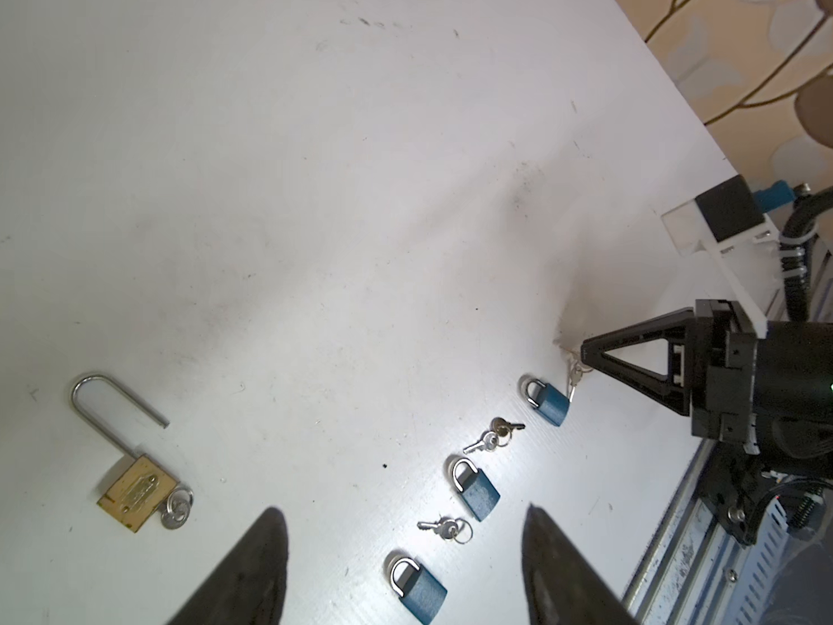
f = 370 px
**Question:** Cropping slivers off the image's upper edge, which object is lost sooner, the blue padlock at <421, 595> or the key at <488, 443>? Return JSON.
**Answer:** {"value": "the key"}

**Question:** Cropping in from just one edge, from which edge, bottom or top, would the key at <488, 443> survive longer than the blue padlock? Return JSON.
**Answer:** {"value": "bottom"}

